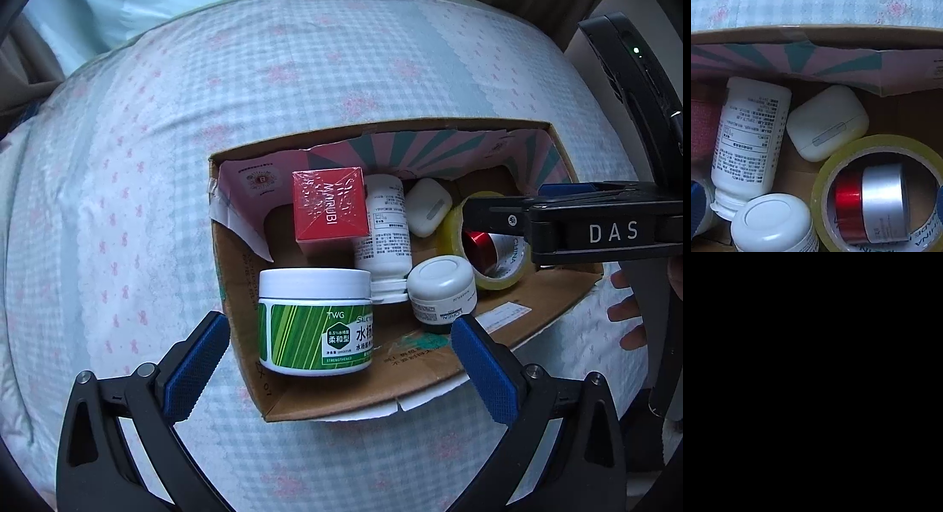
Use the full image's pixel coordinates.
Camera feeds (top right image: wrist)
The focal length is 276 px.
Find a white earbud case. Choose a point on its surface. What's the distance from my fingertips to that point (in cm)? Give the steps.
Where the fingertips would meet: at (821, 183), depth ≈ 12.9 cm
White earbud case: at (828, 123), depth ≈ 19.0 cm
Forward = object depth − fingertip depth = 19.0 − 12.9 = 6.1 cm
Right of the fingertips ≈ 0.6 cm
Down from the fingertips ≈ -2.6 cm
Distance = √(forward² + right² + down²) = √(6.1² + 0.6² + (-2.6)²) = 6.7 cm
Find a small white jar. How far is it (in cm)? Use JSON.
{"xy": [774, 236], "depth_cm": 14.7}
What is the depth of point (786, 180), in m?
0.205
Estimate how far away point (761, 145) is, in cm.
18.1
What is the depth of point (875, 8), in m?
0.204
